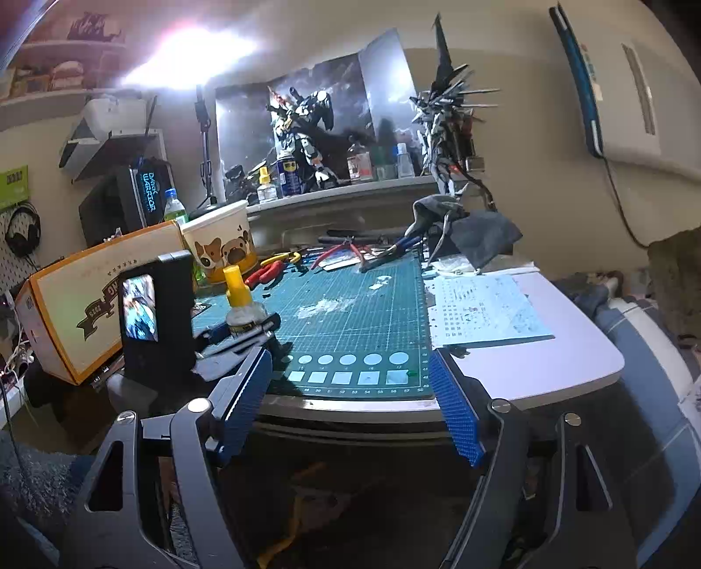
Operator: hey which is further back, point 569,222 or point 321,337
Robot: point 569,222
Operator: Is it point 504,310 or point 493,416 that's closer to the camera?
Robot: point 493,416
Operator: The table at 569,363 is less than 300 mm from camera, true? Yes or no?
Robot: Yes.
Operator: nearer the camera? point 325,309 or point 532,318
Robot: point 532,318
Operator: How far would I have to move to get from point 321,337 to the table at 569,363 in a straight line? (Unit: millimeters) No need to be exact.
Robot: 243
